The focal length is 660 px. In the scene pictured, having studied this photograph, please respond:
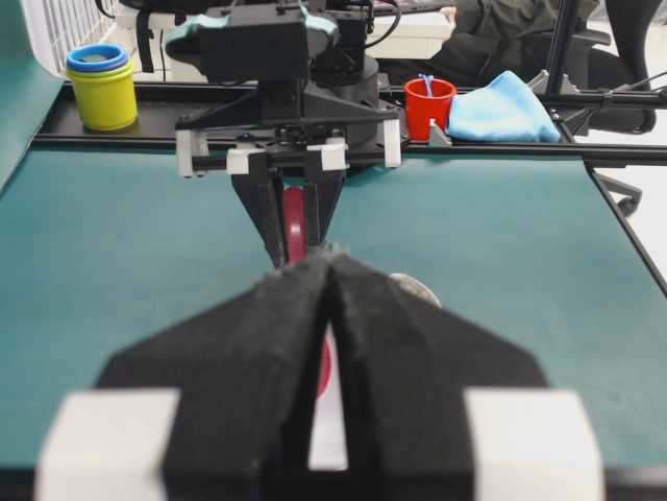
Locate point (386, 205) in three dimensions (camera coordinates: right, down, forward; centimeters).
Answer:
(6.6, -4.2, 67.4)

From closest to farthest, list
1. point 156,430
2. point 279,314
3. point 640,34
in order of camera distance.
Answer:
point 156,430 < point 279,314 < point 640,34

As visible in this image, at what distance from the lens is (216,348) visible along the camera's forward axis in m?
0.068

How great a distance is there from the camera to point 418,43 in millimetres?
1307

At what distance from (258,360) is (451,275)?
0.533 meters

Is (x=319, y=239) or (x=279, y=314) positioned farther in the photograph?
(x=319, y=239)

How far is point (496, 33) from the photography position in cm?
150.2

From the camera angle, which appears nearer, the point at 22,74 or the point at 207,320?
the point at 207,320

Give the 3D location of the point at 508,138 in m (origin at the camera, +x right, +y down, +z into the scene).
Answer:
(0.224, -0.130, 0.797)

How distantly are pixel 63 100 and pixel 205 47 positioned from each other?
589 millimetres

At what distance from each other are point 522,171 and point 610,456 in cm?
37.5

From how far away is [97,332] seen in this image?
1.695 ft

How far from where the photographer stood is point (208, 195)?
674 mm

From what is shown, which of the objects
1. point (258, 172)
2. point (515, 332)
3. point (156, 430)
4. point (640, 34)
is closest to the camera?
point (156, 430)

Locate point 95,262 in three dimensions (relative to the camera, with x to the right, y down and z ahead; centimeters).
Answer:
(-19.9, 1.4, 58.2)

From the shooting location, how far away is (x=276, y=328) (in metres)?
0.073

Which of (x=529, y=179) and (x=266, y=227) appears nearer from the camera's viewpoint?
(x=266, y=227)

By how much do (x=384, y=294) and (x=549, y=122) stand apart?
31.33 inches

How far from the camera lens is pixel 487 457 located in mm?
53

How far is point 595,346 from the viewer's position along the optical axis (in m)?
0.528

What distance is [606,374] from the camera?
50.4 centimetres

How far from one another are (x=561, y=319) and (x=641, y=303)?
3.27 inches

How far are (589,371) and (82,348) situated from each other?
386 mm
